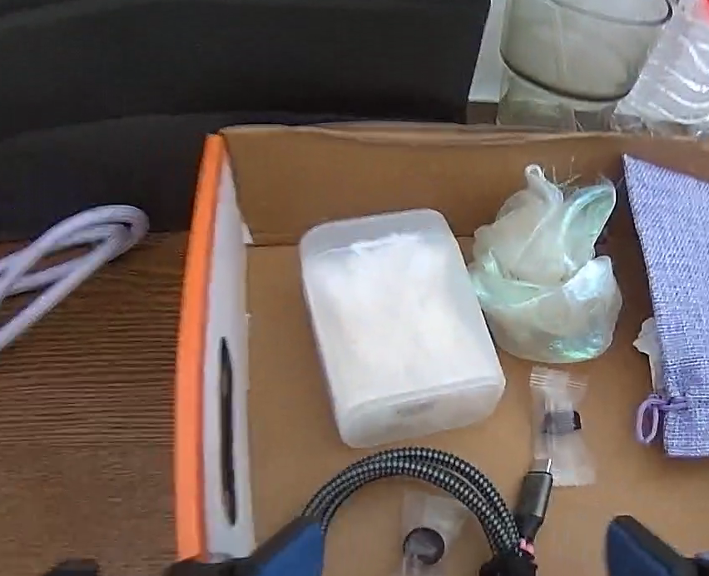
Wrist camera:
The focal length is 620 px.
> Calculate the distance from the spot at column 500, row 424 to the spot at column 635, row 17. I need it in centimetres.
22.9 centimetres
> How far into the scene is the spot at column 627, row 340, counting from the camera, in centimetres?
26.4 centimetres
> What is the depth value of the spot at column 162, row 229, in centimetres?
30.5 centimetres
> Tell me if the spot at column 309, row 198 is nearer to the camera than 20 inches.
Yes
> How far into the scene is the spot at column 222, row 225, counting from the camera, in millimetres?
231 millimetres
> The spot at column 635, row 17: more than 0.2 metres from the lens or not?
Yes
